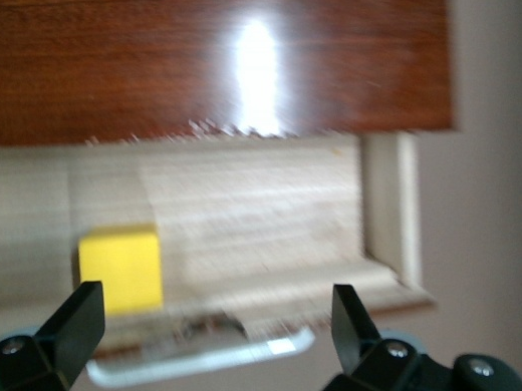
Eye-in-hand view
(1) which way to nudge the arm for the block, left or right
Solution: Left.
